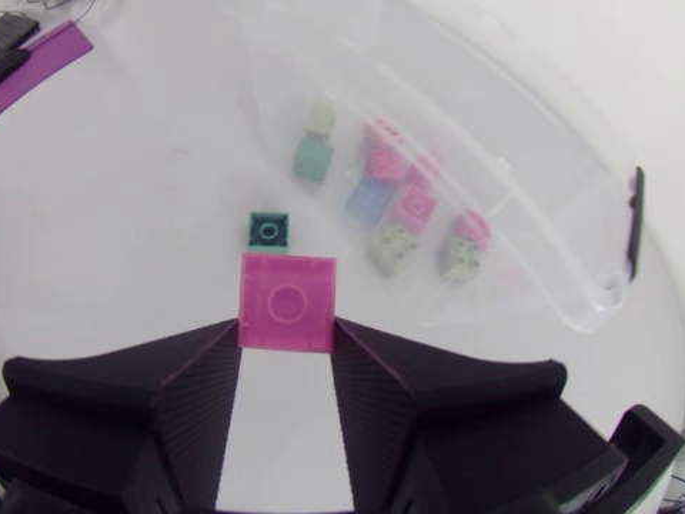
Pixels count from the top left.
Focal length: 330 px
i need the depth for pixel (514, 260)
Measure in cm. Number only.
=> 11.0
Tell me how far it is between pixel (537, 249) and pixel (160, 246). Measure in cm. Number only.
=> 26.5
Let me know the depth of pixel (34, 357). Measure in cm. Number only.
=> 17.8
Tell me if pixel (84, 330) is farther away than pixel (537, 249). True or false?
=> true
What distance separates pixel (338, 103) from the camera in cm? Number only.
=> 14.2
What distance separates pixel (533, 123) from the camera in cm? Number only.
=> 21.8
